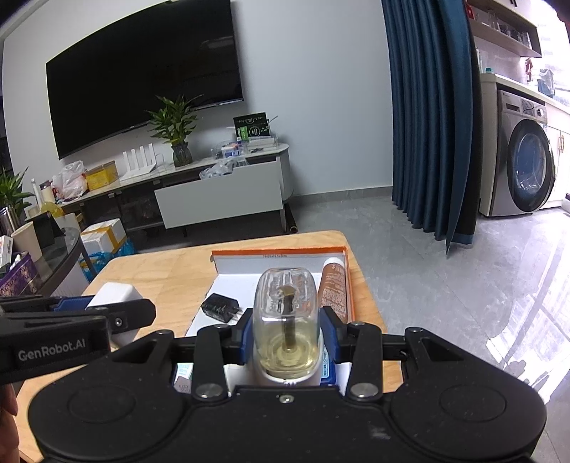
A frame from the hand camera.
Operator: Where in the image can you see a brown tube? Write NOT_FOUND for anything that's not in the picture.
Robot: (332, 289)
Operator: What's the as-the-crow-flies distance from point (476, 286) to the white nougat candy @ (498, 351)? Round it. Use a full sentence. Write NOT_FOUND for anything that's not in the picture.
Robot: NOT_FOUND
